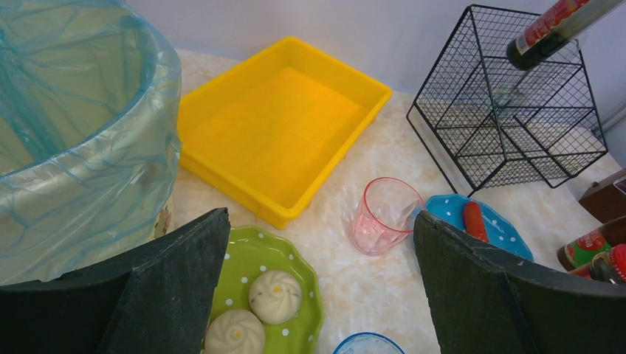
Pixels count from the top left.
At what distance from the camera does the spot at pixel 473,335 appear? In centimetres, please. 9.0
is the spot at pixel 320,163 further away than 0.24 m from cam yes
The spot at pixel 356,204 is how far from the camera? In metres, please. 0.501
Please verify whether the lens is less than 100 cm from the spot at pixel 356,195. yes
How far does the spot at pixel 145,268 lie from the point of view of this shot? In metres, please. 0.081
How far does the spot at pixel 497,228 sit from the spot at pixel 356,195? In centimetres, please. 23.9
